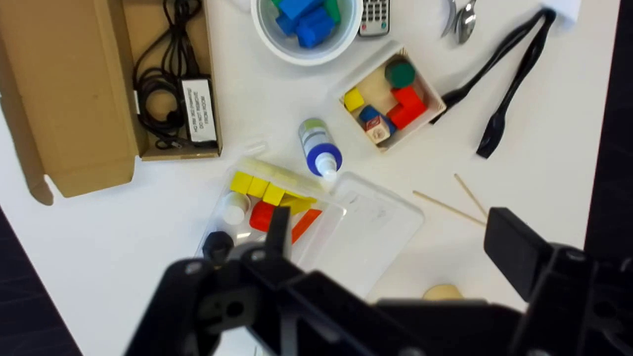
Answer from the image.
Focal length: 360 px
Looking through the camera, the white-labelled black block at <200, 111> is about 59 cm away.
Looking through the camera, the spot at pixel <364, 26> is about 59 cm away.
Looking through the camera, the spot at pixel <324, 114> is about 66 cm away.
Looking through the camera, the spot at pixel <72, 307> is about 76 cm away.
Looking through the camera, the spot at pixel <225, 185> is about 68 cm away.
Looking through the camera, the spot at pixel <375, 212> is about 75 cm away.
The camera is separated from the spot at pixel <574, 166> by 78 cm.
